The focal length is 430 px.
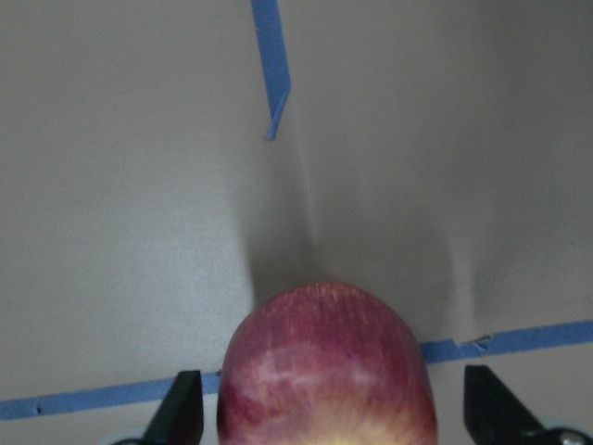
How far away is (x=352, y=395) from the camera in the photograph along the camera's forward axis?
0.123 metres

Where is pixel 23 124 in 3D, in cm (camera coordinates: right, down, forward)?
(-11.4, -4.1, 17.8)

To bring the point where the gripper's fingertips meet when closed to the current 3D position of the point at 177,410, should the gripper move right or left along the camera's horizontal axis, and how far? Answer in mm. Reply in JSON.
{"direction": "left", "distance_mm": 45}

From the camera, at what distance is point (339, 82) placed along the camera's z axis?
166 millimetres

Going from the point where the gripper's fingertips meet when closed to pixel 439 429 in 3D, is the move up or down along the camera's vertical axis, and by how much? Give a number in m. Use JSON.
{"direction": "down", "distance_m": 0.034}

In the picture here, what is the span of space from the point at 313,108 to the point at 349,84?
0.016 metres

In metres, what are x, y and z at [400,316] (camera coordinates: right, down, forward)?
(0.043, 0.039, 0.181)

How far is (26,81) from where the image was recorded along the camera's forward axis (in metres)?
0.174

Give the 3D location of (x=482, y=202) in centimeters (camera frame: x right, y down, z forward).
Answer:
(7.3, -0.8, 17.0)

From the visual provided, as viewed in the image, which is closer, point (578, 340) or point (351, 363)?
point (351, 363)

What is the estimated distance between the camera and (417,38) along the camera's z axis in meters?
0.162

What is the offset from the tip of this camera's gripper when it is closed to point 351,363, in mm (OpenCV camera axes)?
(4, -16, -34)

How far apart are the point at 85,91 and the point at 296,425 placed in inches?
5.86

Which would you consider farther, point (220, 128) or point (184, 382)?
point (220, 128)

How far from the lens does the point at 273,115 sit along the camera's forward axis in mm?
170

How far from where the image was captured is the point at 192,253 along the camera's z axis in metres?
0.182

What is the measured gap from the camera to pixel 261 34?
16.5cm

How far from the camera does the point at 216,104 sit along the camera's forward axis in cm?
17.1

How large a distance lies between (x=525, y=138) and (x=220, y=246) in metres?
0.128

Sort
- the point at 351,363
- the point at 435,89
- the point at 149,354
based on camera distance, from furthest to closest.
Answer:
the point at 149,354 > the point at 435,89 > the point at 351,363

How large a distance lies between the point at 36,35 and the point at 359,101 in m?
0.131

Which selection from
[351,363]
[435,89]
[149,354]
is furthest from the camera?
[149,354]

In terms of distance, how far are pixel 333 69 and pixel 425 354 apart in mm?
123

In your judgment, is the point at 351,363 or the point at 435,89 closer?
the point at 351,363

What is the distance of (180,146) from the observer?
0.175 m

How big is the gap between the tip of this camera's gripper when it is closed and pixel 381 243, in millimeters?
56

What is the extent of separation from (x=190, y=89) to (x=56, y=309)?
11.4 centimetres
